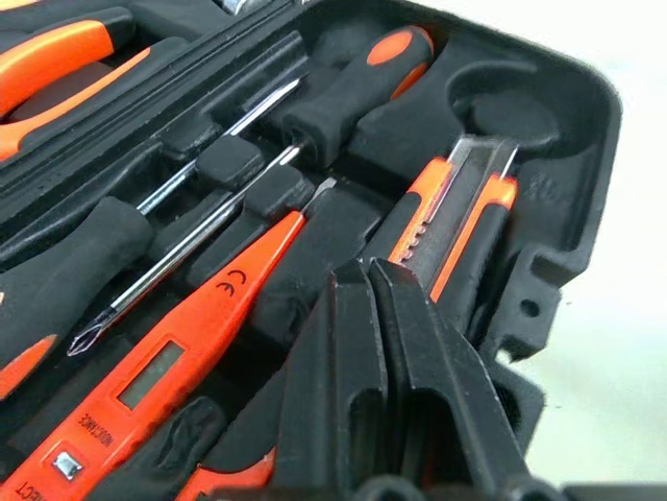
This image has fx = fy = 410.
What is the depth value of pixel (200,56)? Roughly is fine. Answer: 15 cm
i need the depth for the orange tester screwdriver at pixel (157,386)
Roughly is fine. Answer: 9 cm
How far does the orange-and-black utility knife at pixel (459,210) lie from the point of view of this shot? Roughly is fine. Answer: 12 cm
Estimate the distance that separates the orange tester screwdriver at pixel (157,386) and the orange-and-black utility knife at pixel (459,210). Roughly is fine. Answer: 9 cm
